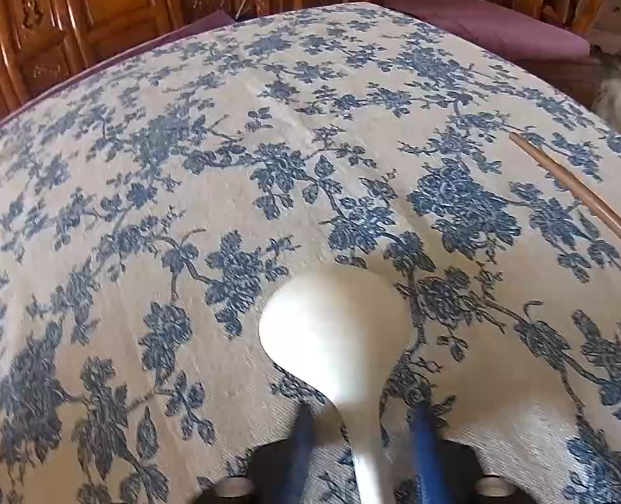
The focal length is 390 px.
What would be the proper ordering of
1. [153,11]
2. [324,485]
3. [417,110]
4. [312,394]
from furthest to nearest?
1. [153,11]
2. [417,110]
3. [312,394]
4. [324,485]

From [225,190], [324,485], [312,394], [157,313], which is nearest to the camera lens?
[324,485]

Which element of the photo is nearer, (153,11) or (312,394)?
(312,394)

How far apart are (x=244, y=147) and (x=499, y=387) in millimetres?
194

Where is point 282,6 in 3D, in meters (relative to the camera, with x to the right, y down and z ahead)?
(-0.070, -0.476, 0.652)

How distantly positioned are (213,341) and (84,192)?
0.166 m

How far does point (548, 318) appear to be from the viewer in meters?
0.139

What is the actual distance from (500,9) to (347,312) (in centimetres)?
116.0

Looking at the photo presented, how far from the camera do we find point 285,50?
1.191 feet

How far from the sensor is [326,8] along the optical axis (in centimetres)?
49.3

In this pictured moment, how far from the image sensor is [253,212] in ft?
0.643

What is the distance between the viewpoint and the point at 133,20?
871 millimetres

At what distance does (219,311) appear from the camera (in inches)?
6.21

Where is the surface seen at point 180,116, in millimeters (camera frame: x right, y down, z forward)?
(-103, -107, 284)

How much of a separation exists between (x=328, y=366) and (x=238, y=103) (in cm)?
23.4

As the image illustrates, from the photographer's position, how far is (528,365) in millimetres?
126

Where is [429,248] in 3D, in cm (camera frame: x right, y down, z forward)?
(5.2, -0.2, 16.7)

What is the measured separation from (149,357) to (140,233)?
0.253ft

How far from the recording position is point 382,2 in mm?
600

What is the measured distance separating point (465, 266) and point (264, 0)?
2.680 feet

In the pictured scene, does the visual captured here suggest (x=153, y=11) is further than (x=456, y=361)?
Yes

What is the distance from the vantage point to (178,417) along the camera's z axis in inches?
5.05
